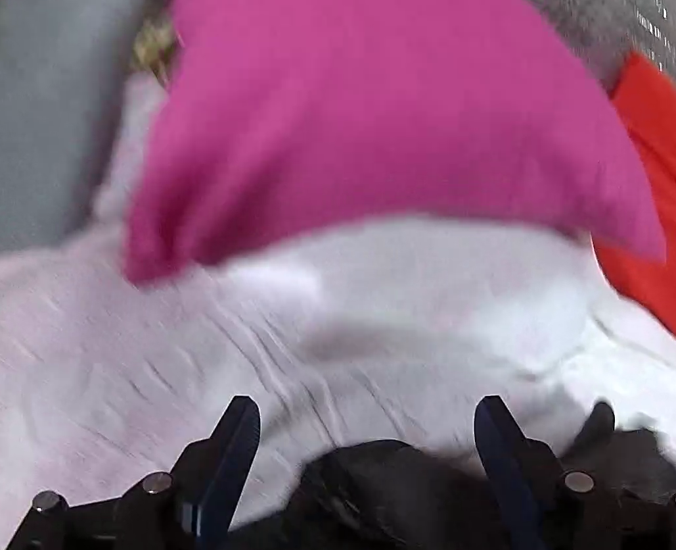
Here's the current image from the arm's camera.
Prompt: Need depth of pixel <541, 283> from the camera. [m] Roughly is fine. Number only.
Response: 0.29

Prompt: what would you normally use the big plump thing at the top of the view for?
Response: resting your head or back on

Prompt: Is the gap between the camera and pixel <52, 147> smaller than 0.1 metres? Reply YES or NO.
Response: NO

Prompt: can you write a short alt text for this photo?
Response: a bright pink pillow above a pale, rumpled cover, with black gripper jaws in the foreground.

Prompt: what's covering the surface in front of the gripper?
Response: a pale, wrinkled sheet or blanket

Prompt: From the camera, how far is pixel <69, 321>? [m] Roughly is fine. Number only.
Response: 0.20

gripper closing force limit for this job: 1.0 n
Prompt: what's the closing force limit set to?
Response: 1.0 n

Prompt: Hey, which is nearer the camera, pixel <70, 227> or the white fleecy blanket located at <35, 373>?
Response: white fleecy blanket located at <35, 373>

